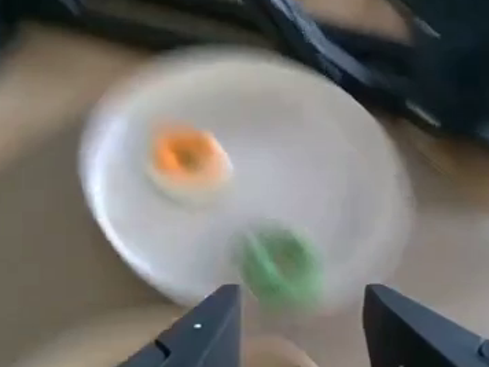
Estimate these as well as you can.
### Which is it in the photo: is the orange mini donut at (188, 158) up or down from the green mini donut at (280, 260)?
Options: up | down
up

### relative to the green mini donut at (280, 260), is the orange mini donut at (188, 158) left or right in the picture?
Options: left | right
left

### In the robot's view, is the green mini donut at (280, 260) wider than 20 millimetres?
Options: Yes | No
Yes

